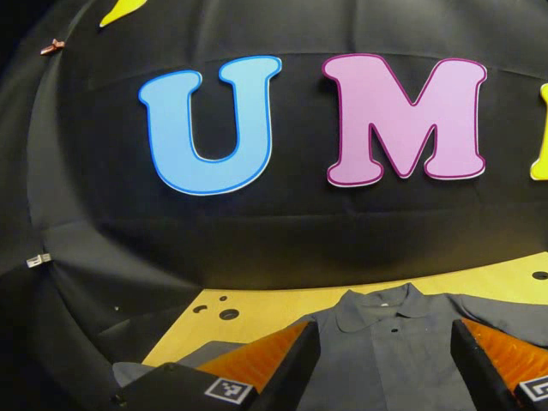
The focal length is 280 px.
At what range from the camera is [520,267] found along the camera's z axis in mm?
503

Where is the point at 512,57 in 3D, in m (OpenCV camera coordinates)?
(0.470, -0.387, 0.342)

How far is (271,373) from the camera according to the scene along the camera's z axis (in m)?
0.09

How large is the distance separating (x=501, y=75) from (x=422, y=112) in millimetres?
221

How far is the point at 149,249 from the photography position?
28.27 inches

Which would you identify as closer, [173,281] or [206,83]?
[206,83]

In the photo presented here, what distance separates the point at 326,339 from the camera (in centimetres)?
49.6

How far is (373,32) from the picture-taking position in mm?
421

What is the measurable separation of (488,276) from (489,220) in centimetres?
18.1

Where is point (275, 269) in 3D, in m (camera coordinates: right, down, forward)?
(-0.003, 0.182, 0.684)

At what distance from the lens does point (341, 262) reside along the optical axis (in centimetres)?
63.1

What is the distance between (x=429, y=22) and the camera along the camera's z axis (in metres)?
0.38

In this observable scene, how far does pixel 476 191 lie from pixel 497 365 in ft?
1.85

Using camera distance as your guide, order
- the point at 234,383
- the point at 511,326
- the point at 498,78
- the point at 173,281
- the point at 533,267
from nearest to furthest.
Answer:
the point at 234,383 → the point at 511,326 → the point at 498,78 → the point at 533,267 → the point at 173,281

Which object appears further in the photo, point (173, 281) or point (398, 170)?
point (173, 281)

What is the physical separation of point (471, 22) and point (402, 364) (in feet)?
2.62

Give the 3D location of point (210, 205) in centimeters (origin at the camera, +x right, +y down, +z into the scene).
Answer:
(-14.6, 0.0, 61.4)

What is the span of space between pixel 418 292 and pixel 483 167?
37.0 centimetres

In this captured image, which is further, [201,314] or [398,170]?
[201,314]

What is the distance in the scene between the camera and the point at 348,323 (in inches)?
20.75

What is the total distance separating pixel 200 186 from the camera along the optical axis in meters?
0.59

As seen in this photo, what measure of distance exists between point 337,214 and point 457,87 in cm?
39.4

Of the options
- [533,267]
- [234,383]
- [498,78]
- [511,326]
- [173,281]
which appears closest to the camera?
[234,383]
